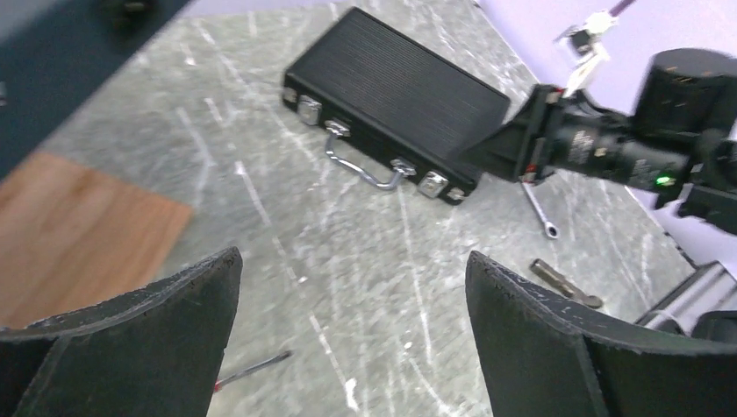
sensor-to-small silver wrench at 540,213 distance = 58 cm
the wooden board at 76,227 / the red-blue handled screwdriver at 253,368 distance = 23 cm
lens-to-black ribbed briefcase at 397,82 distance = 54 cm
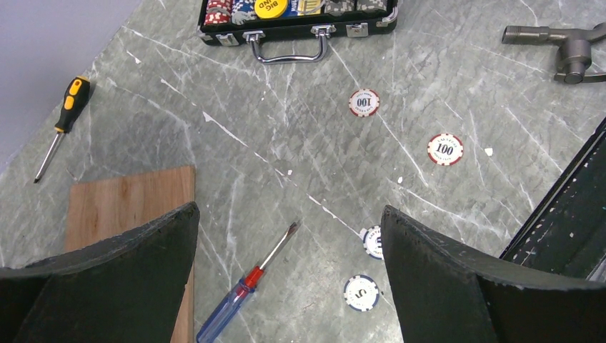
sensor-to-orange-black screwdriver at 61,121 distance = 53 cm
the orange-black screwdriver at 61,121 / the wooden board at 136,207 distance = 24 cm
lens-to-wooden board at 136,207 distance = 45 cm
